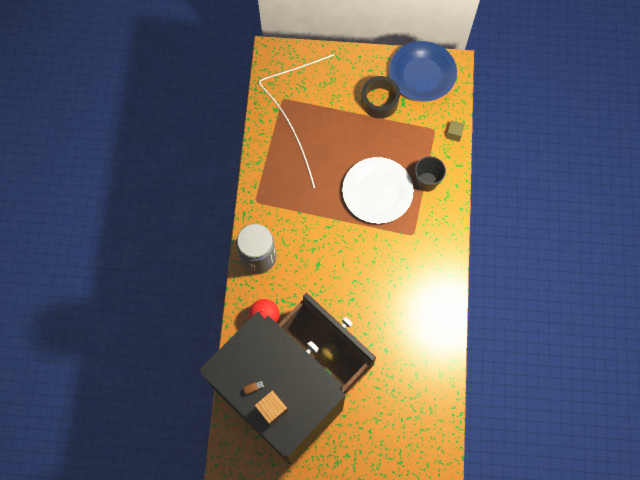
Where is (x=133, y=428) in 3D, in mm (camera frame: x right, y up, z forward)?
(-569, -575, 2630)

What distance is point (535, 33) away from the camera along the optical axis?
10.005 ft

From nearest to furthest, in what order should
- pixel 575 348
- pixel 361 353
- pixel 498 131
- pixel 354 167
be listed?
pixel 361 353 → pixel 354 167 → pixel 575 348 → pixel 498 131

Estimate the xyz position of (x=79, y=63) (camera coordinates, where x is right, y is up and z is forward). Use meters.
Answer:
(-0.841, 0.617, 3.018)

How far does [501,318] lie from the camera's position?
2.73 metres

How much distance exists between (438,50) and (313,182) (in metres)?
0.49

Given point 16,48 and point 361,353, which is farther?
point 16,48

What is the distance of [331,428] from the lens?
1988 millimetres

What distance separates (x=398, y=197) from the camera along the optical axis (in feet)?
7.08

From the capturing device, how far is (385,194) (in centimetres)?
216.1

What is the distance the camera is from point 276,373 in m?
1.76

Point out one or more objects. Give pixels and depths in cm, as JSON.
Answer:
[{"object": "block", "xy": [455, 131], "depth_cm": 217.9}, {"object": "cup", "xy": [429, 173], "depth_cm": 217.8}]

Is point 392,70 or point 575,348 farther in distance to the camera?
point 575,348

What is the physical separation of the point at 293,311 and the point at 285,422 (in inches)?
12.25

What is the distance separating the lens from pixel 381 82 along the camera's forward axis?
2.23m

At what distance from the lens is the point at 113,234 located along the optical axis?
282.3 centimetres

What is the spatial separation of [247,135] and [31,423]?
116.0 cm

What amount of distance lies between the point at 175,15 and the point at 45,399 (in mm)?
1398
